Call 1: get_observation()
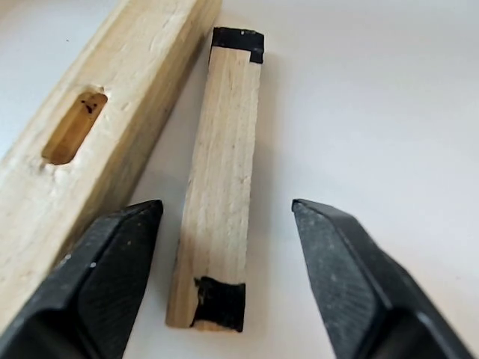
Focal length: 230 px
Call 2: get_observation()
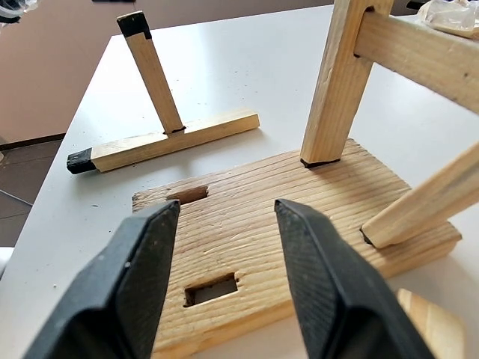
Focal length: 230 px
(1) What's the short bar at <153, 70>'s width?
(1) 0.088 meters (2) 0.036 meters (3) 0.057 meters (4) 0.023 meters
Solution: 4
